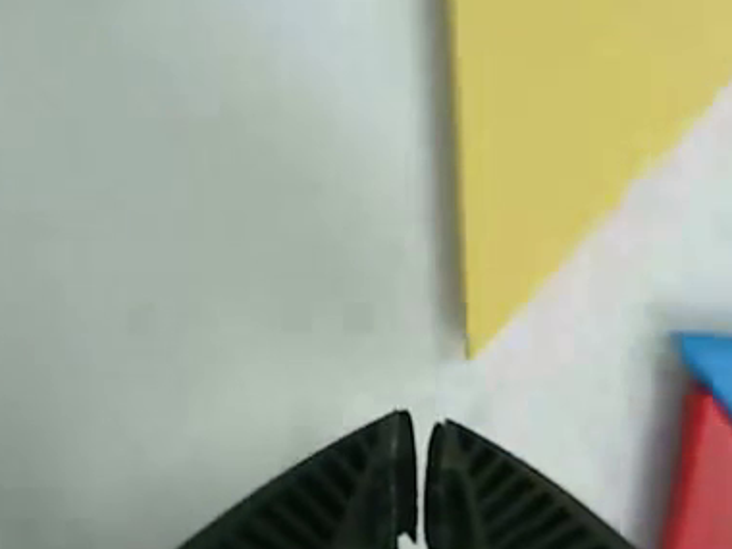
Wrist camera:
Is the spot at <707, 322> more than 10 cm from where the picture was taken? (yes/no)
Yes

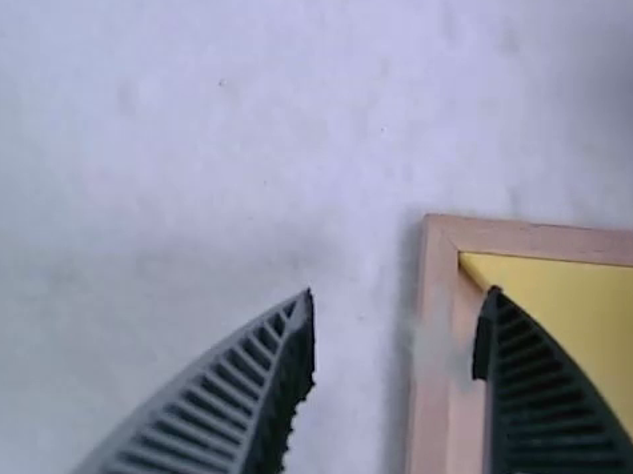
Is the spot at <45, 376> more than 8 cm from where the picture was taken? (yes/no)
Yes

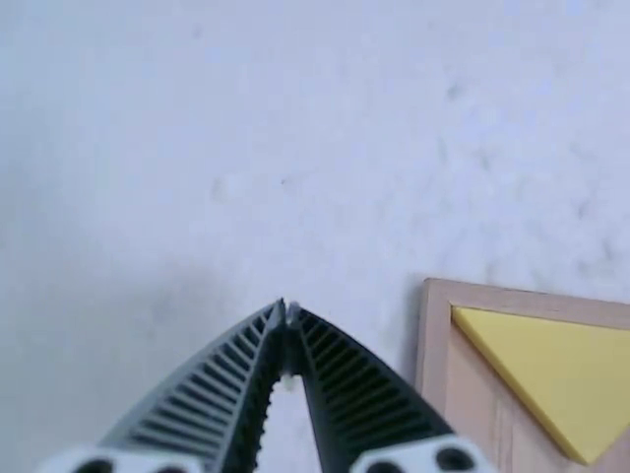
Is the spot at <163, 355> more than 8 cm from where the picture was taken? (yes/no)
Yes

